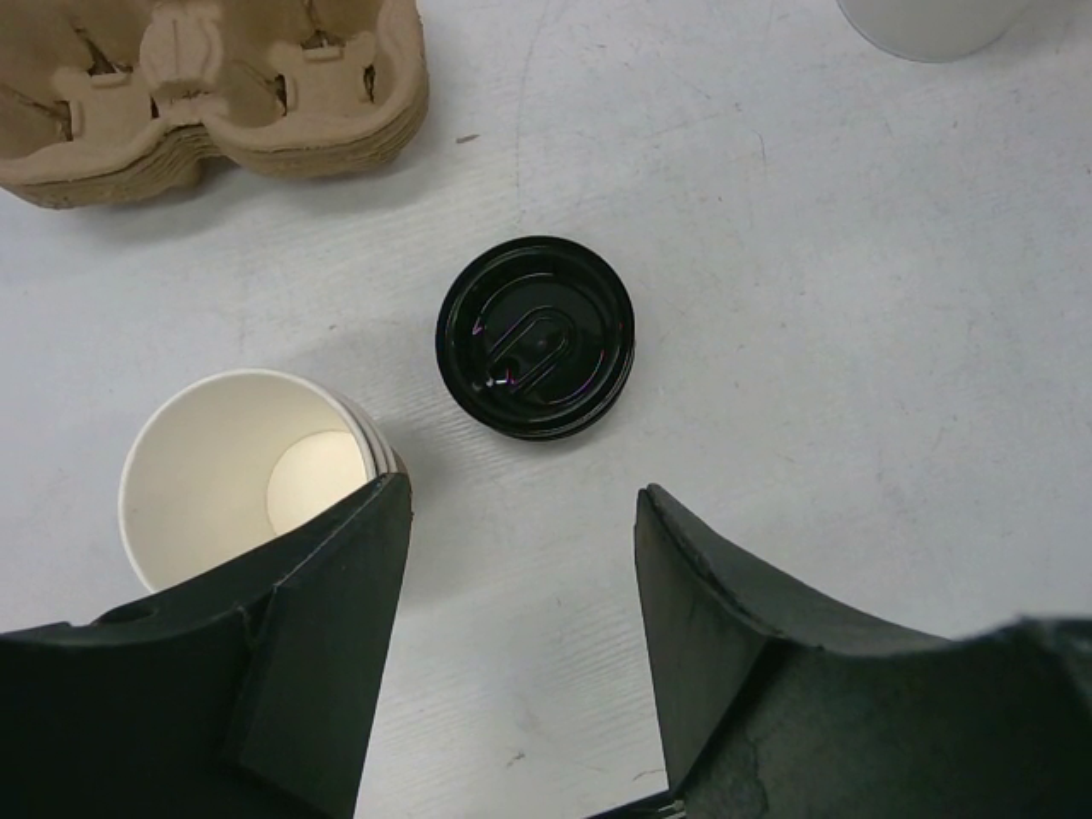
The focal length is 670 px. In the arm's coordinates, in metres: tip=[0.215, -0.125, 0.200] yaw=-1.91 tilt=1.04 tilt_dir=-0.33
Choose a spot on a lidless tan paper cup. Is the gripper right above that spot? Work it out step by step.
Lidless tan paper cup: pixel (251, 451)
Where the gripper would land: (539, 510)
Error right in the image ≈ -0.120 m
Error up in the image ≈ 0.021 m
Image right, in the arm's axes = (cos(yaw), sin(yaw)) = (cos(-1.91), sin(-1.91)) = (-0.333, -0.943)
Image up, in the arm's axes = (-sin(yaw), cos(yaw)) = (0.943, -0.333)
Move = error right × image right + error up × image up = -0.120 × (-0.333, -0.943) + 0.021 × (0.943, -0.333) = (0.060, 0.106) m
Goal = tip + move = (0.215, -0.125) + (0.060, 0.106) = (0.275, -0.019) m
Length of the move = √(0.060² + 0.106²) = 0.122 m
Lined up (within 0.02 m)? 0.122 ≥ 0.02, so no
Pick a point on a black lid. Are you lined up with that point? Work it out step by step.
Black lid: pixel (536, 319)
Where the gripper would land: (539, 510)
Error right in the image ≈ -0.001 m
Error up in the image ≈ 0.085 m
Image right, in the arm's axes = (cos(yaw), sin(yaw)) = (cos(-1.91), sin(-1.91)) = (-0.333, -0.943)
Image up, in the arm's axes = (-sin(yaw), cos(yaw)) = (0.943, -0.333)
Move = error right × image right + error up × image up = -0.001 × (-0.333, -0.943) + 0.085 × (0.943, -0.333) = (0.080, -0.027) m
Goal = tip + move = (0.215, -0.125) + (0.080, -0.027) = (0.295, -0.152) m
Length of the move = √(0.080² + (-0.027)²) = 0.084 m
Lined up (within 0.02 m)? 0.084 ≥ 0.02, so no
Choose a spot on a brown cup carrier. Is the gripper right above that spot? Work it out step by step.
Brown cup carrier: pixel (123, 92)
Where the gripper would land: (539, 510)
Error right in the image ≈ -0.211 m
Error up in the image ≈ 0.204 m
Image right, in the arm's axes = (cos(yaw), sin(yaw)) = (cos(-1.91), sin(-1.91)) = (-0.333, -0.943)
Image up, in the arm's axes = (-sin(yaw), cos(yaw)) = (0.943, -0.333)
Move = error right × image right + error up × image up = -0.211 × (-0.333, -0.943) + 0.204 × (0.943, -0.333) = (0.263, 0.131) m
Goal = tip + move = (0.215, -0.125) + (0.263, 0.131) = (0.478, 0.006) m
Length of the move = √(0.263² + 0.131²) = 0.294 m
Lined up (within 0.02 m)? 0.294 ≥ 0.02, so no
